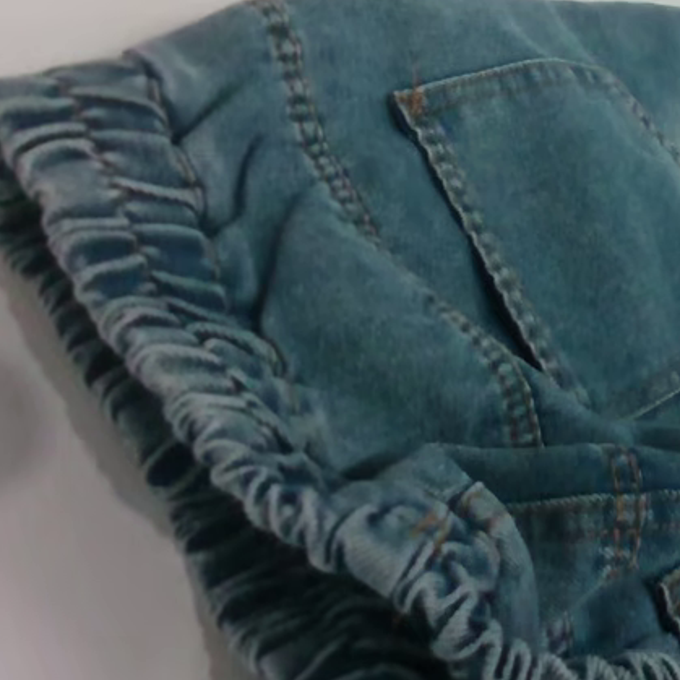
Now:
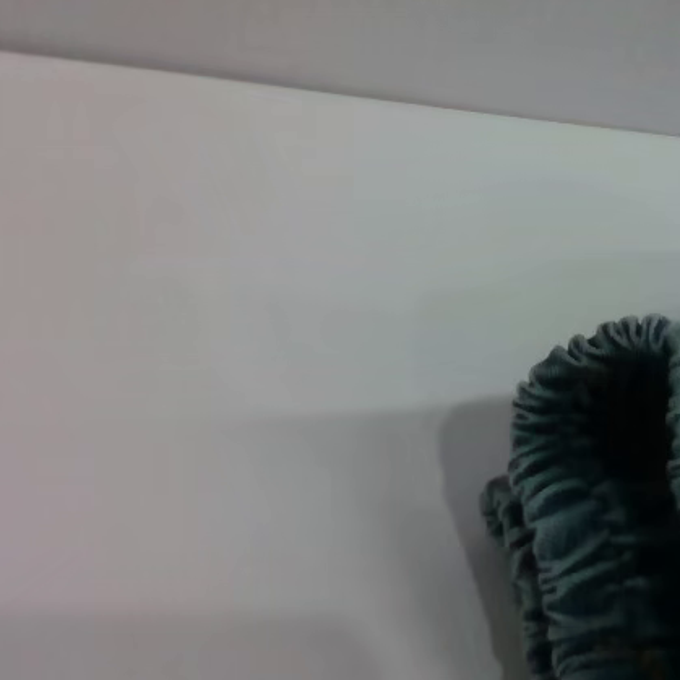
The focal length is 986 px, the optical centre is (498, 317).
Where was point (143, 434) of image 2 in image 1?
out of view
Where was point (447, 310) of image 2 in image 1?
out of view
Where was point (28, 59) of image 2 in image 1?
out of view
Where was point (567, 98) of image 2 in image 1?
out of view
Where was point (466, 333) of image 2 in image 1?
out of view
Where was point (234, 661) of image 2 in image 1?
out of view
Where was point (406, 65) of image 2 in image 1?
out of view
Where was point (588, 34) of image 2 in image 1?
out of view
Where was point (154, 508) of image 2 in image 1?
out of view
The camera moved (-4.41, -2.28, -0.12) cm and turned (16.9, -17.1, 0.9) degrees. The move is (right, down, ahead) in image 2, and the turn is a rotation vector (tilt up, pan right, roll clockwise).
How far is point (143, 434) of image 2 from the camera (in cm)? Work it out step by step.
Same point in image 1: out of view, so can't triangulate
Depth: about 24.0 cm
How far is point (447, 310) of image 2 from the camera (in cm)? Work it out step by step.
Same point in image 1: out of view, so can't triangulate
Depth: about 30.3 cm
